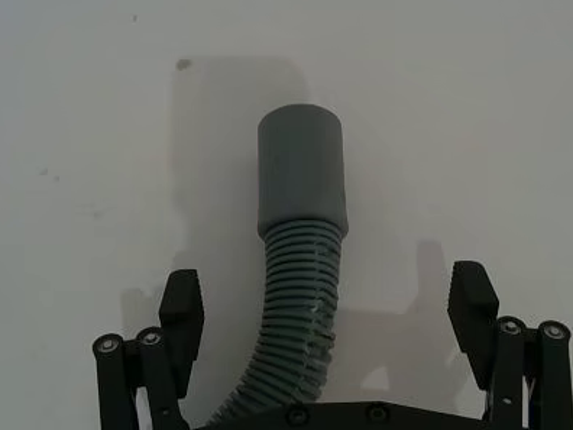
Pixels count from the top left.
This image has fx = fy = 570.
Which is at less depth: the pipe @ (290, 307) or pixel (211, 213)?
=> pipe @ (290, 307)
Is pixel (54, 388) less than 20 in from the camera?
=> Yep.
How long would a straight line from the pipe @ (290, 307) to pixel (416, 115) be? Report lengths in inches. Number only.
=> 3.6
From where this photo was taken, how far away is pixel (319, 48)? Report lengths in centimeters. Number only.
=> 21.4
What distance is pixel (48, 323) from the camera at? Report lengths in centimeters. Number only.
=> 18.1
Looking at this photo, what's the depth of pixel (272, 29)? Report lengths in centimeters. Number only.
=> 21.6
